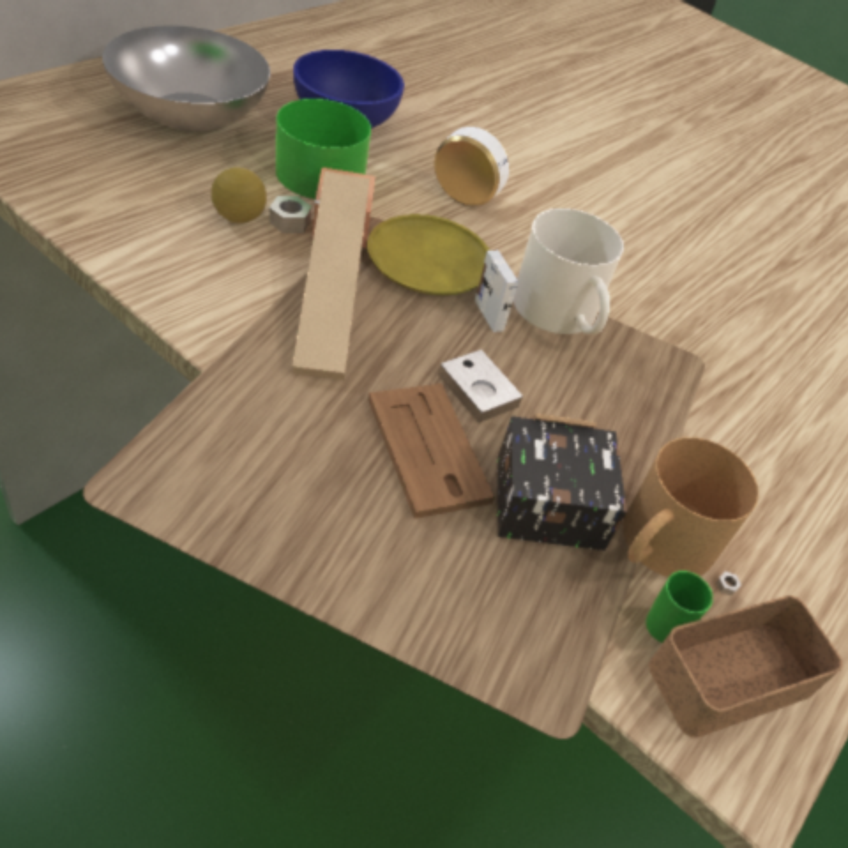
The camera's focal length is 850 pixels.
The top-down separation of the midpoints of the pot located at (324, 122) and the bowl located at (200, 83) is 0.184 m.
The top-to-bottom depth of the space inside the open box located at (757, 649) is 0.044 m.
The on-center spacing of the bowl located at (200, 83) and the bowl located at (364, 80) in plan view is 0.188 m.
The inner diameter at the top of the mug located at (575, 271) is 0.092 m.
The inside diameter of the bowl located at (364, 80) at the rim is 0.126 m.
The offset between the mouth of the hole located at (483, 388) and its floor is 0.005 m.
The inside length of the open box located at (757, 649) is 0.122 m.
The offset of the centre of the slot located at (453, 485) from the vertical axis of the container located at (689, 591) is 0.204 m.
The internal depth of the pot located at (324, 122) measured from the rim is 0.062 m.
